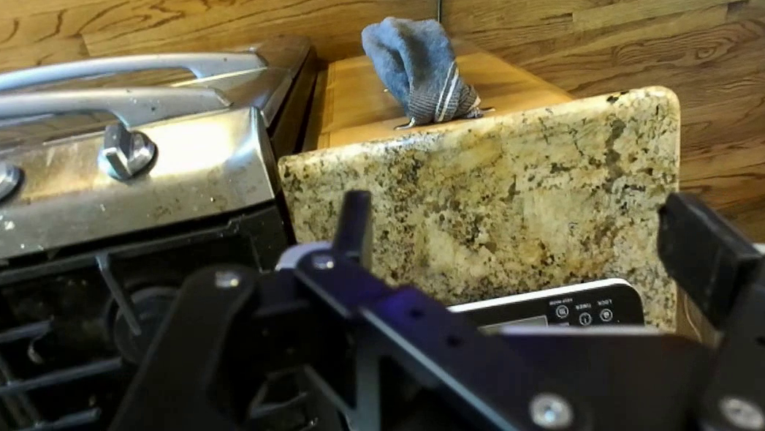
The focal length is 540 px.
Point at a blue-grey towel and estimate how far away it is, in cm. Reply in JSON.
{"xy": [416, 64], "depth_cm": 71.7}
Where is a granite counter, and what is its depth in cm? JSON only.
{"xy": [489, 197], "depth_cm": 57.9}
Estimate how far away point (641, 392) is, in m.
0.082
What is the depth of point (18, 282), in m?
0.544
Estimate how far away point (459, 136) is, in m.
0.552
